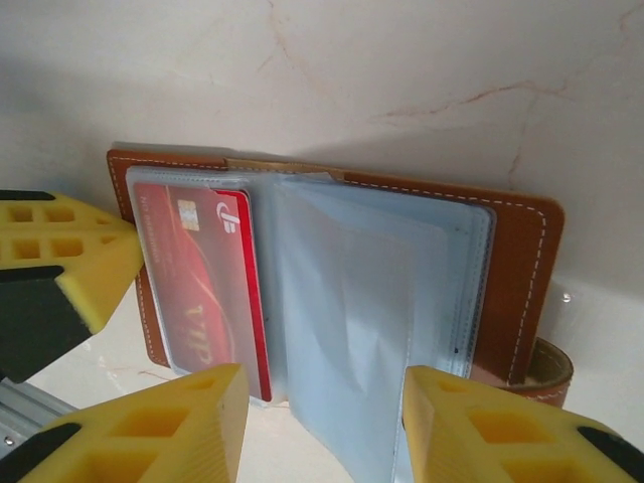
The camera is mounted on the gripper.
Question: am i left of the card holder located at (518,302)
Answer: Yes

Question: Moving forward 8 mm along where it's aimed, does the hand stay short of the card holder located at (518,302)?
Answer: Yes

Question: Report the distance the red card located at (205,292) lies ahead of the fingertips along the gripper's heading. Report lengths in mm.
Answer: 58 mm

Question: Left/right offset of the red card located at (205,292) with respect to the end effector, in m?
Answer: 0.046 m left

